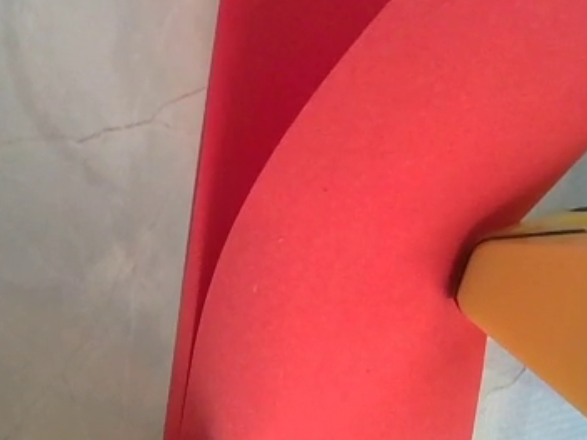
Question: The spot at pixel (114, 54) or the spot at pixel (462, 269): which one is farther away from the camera?
Answer: the spot at pixel (462, 269)

Question: What's the distance from my viewpoint to the spot at pixel (536, 112)?
Answer: 0.143 m

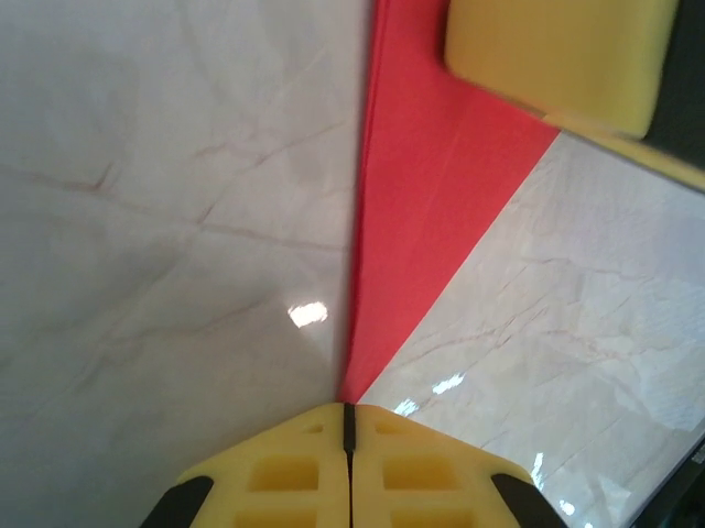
Question: What's the distance from my viewpoint to the spot at pixel (134, 323)?
Answer: 0.064 m

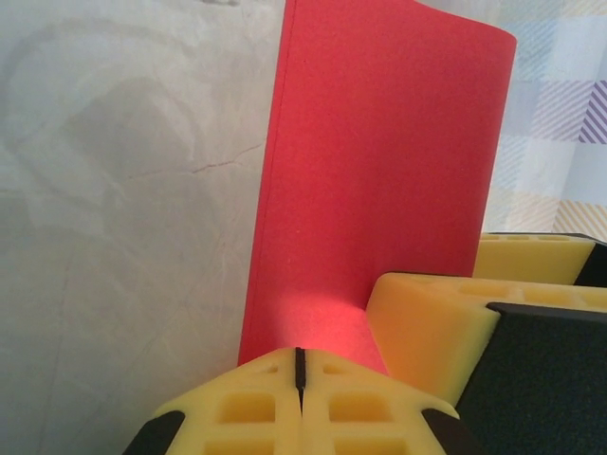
Question: What's the distance from my viewpoint to the spot at pixel (579, 277)?
Answer: 0.132 m

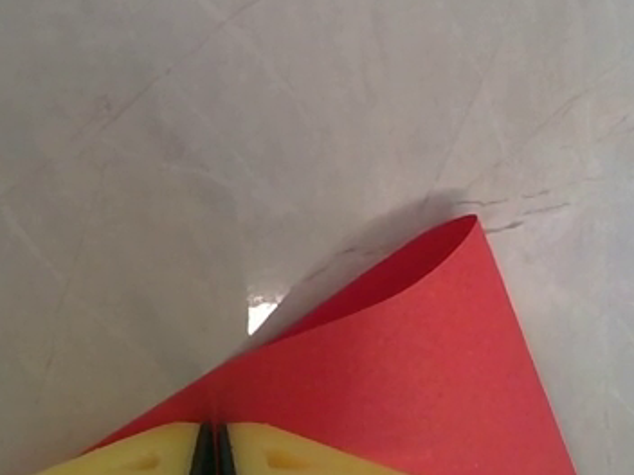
Question: What's the distance from my viewpoint to the spot at pixel (564, 135)?
Answer: 0.097 m

